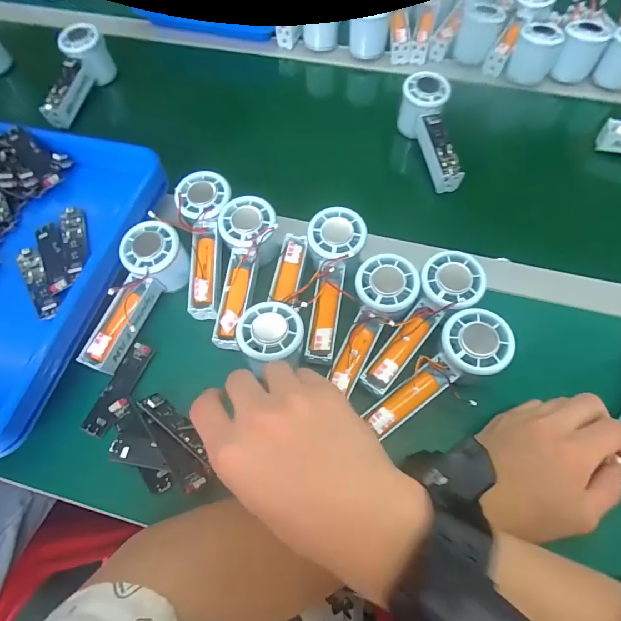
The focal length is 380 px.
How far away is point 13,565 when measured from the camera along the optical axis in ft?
1.676

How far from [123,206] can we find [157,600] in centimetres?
36.6

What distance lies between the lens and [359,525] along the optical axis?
19.2cm

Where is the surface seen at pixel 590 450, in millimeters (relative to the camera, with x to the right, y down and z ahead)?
(194, 97, 267)

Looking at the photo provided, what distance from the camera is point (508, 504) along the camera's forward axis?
0.270 m

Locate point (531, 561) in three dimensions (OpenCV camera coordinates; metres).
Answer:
(0.122, 0.139, 0.212)

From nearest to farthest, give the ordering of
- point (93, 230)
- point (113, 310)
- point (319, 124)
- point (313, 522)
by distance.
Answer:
point (313, 522), point (113, 310), point (93, 230), point (319, 124)

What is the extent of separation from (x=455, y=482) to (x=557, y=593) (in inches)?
2.72

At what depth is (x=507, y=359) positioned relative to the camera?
0.316m

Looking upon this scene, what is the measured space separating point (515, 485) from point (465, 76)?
572mm

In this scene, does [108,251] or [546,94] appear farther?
[546,94]

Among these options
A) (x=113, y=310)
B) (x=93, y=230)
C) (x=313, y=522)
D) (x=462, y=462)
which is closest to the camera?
(x=313, y=522)

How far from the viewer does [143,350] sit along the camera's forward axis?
1.242ft

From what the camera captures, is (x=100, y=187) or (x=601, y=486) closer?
(x=601, y=486)

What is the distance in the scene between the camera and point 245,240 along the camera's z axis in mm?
375

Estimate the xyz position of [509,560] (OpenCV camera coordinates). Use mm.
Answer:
(110, 139, 214)

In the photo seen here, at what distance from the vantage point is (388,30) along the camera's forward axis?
0.566 meters

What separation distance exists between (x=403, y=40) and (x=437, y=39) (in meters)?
0.055

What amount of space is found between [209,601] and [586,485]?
269 millimetres

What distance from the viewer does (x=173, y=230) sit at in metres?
0.379

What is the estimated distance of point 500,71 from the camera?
1.786 feet

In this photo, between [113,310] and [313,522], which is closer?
[313,522]

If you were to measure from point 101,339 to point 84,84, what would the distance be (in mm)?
416
